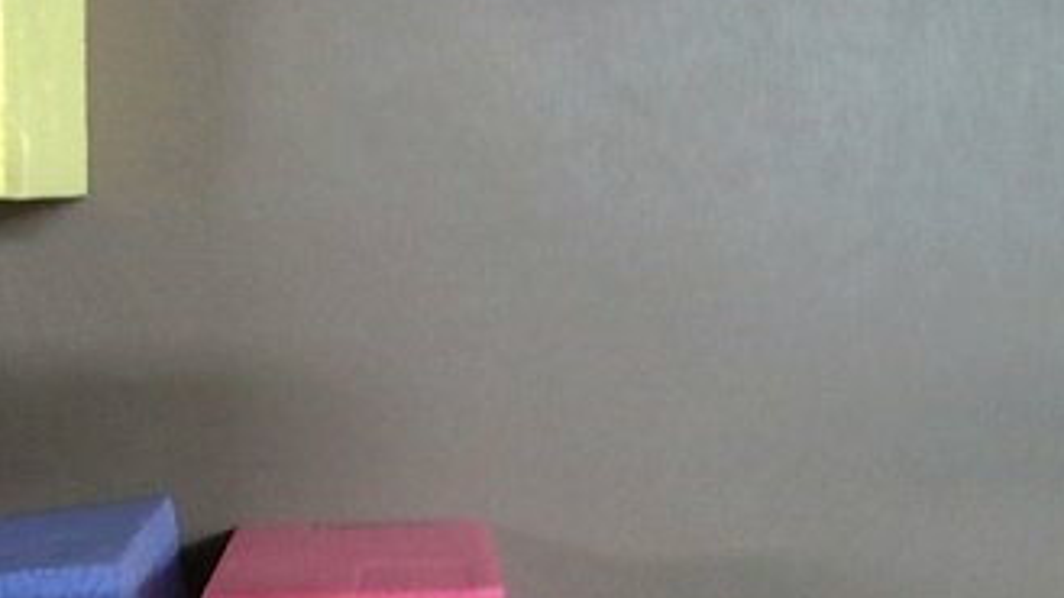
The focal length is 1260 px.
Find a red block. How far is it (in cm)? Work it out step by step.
Location: (282, 583)
Opposite edges: (213, 584), (501, 575)
Size in pixels = sqrt((501 - 213)**2 + (584 - 575)**2) = 288 px
Physical size ~ 5.9 cm
Depth = focal length * physical size / size in pixels = 1260 * 5.9 / 288 = 25.8 cm
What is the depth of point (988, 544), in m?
0.306
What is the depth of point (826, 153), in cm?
28.6
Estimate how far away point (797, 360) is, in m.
0.296
